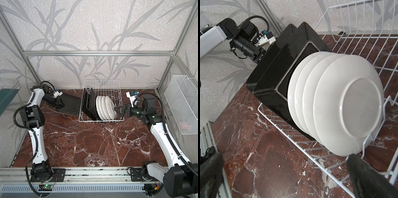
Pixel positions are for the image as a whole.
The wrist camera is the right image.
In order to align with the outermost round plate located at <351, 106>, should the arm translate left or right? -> right
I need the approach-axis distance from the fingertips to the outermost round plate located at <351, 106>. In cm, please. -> 14
